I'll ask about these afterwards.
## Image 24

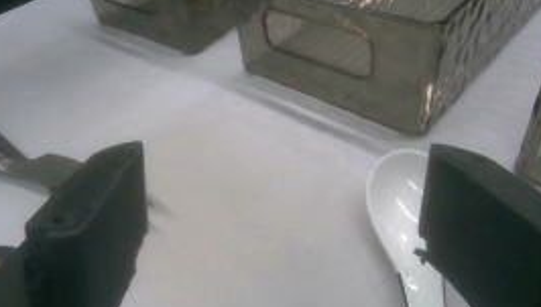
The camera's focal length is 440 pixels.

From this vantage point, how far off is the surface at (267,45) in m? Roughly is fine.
0.31 metres
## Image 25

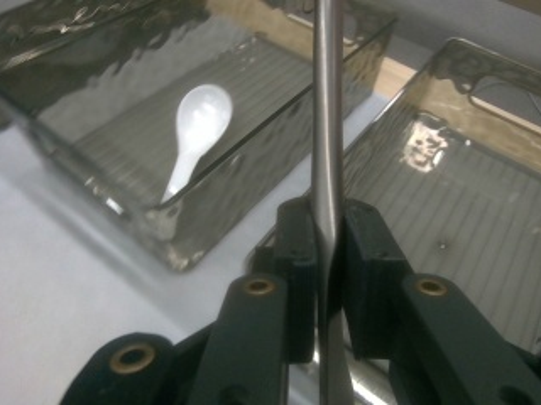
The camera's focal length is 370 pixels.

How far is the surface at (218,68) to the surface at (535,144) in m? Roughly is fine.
0.29 metres
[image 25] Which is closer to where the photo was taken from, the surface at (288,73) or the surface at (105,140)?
The surface at (105,140)
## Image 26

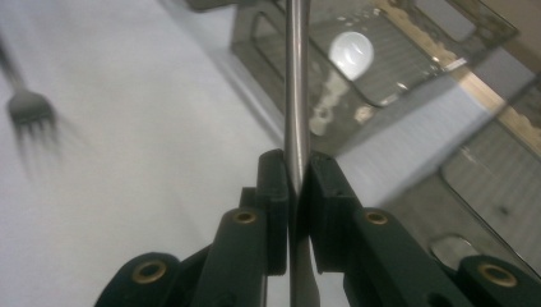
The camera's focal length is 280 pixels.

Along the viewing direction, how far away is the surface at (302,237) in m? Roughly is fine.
0.08 metres
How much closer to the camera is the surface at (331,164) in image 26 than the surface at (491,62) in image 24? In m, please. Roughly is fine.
0.23 metres
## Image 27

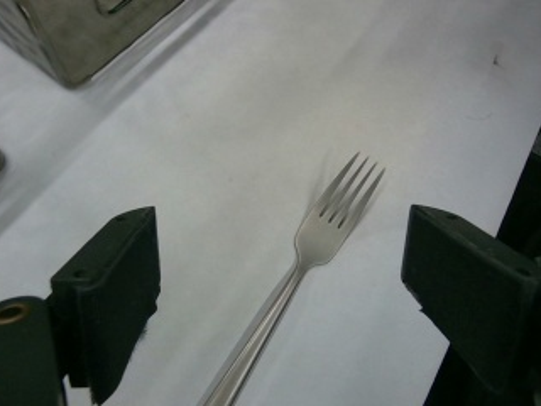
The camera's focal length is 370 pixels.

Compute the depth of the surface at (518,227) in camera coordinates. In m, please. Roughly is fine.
0.29 metres
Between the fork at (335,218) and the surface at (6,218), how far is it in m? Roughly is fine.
0.17 metres
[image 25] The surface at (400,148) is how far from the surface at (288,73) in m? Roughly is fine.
0.14 metres
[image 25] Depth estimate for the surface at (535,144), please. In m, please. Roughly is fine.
0.29 metres
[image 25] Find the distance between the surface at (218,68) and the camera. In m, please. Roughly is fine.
0.36 metres
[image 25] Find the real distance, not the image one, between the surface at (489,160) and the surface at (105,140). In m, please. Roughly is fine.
0.32 metres
